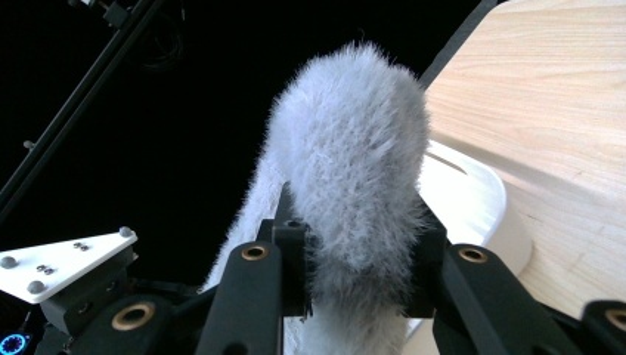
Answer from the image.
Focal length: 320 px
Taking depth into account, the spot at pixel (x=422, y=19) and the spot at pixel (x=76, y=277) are 1128 millimeters apart.
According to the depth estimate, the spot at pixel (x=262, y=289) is 60 millimeters from the camera.
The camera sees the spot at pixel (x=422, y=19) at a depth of 1029 millimeters.
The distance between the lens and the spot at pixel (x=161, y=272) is 1054 millimeters.
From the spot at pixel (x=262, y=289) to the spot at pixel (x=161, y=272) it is 1146 millimeters.
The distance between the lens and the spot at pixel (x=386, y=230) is 74 millimeters.
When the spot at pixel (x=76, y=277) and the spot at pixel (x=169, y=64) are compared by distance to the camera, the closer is the spot at pixel (x=76, y=277).
